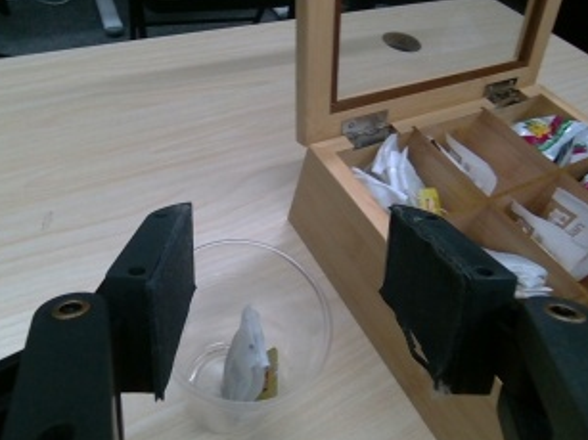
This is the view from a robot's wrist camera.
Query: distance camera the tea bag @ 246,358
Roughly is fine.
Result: Measured from the camera, the tea bag @ 246,358 is 19 centimetres away.
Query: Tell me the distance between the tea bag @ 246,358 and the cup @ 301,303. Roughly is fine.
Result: The estimated distance from the cup @ 301,303 to the tea bag @ 246,358 is 4 centimetres.
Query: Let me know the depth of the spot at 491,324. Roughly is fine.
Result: The camera sees the spot at 491,324 at a depth of 8 centimetres.
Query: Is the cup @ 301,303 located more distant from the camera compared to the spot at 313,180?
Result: no
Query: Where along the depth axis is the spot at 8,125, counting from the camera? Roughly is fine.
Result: The camera sees the spot at 8,125 at a depth of 33 centimetres.
